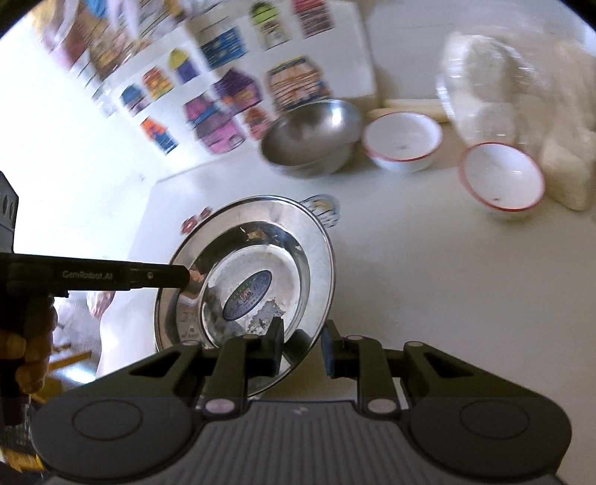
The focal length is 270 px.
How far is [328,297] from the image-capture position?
0.460ft

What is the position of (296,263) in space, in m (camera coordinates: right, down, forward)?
(-0.003, 0.004, 0.177)

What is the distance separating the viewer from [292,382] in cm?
22.9

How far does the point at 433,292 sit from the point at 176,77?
406 mm

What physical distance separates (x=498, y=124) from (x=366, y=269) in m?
0.207

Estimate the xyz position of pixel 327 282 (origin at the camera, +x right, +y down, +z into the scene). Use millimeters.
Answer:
(14, 13, 146)

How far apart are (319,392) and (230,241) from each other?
14.5cm

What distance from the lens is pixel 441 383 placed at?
60mm

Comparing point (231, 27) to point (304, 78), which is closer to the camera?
point (231, 27)

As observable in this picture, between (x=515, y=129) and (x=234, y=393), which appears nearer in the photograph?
(x=234, y=393)

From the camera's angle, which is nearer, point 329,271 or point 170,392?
point 170,392

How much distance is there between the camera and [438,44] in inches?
8.84

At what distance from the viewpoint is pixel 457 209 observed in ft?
0.794

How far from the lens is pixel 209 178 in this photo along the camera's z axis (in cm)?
42.0

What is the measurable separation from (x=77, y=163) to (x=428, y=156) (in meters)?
0.659

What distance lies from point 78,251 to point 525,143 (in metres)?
1.332

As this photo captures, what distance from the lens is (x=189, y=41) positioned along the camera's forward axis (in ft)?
0.809

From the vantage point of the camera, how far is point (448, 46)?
186 mm

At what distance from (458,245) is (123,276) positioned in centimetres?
27.1

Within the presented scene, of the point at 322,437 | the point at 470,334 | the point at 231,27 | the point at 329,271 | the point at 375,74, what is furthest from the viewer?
the point at 375,74

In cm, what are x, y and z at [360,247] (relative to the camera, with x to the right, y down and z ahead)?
(5.8, -0.9, 26.6)

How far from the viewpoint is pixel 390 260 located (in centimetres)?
24.8

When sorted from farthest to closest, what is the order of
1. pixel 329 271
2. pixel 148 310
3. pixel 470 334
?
pixel 148 310
pixel 470 334
pixel 329 271
